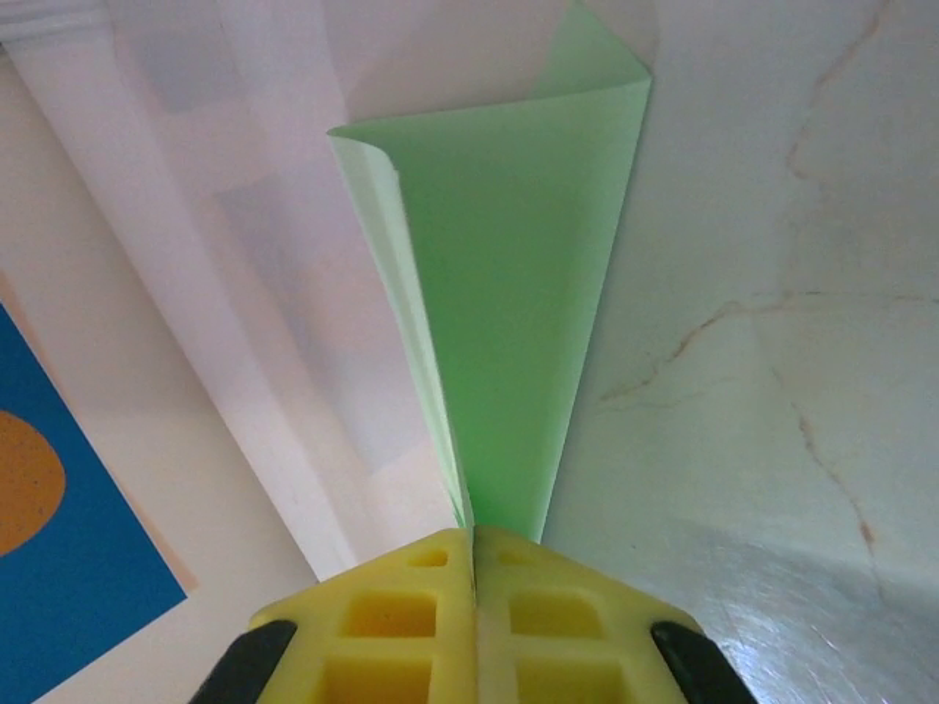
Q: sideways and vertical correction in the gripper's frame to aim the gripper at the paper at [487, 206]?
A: Right: 0.1 inches / up: 2.1 inches.
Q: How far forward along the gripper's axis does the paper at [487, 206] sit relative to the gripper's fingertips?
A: About 0.7 inches.
